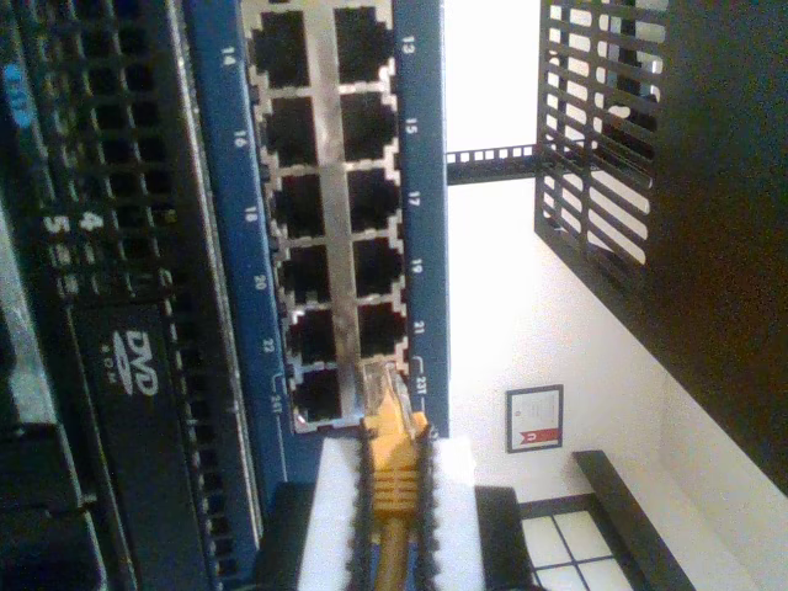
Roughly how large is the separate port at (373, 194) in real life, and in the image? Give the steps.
Physical size ≈ 1.1 cm
Opposite edges: (371, 170), (376, 228)
Size in the image = √((376 - 371)² + (228 - 170)²) = 58 px
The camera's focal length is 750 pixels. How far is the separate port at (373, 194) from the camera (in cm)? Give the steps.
Depth = focal length · physical size / size in the image = 750 · 1.1 / 58 = 14.2 cm
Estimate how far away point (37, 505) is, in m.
0.146
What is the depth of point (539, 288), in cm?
440.5
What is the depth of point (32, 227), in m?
0.125
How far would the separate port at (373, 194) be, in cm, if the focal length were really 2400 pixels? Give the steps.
Depth = focal length · physical size / size in the image = 2400 · 1.1 / 58 = 45.5 cm
